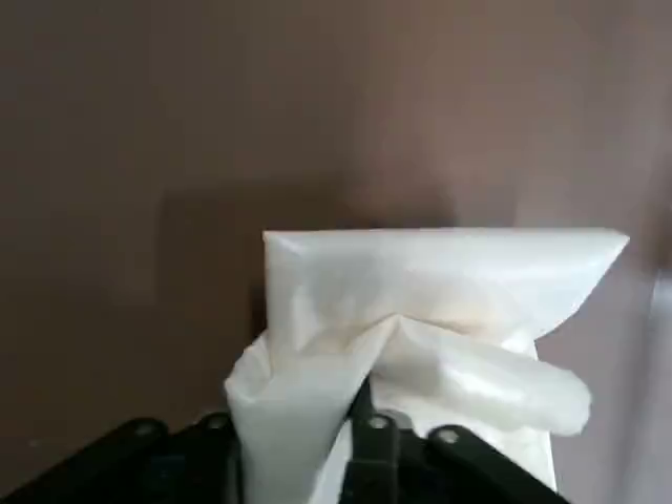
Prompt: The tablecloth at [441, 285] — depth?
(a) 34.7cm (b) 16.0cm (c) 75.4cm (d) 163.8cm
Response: b

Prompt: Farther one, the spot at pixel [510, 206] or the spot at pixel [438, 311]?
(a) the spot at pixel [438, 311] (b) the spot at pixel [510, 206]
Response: b

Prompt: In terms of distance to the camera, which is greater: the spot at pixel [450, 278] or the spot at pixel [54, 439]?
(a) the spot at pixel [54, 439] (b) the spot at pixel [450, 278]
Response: b

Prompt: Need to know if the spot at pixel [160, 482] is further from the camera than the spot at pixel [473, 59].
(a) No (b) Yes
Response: a

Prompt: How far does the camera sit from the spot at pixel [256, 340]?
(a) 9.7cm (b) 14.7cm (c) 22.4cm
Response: b

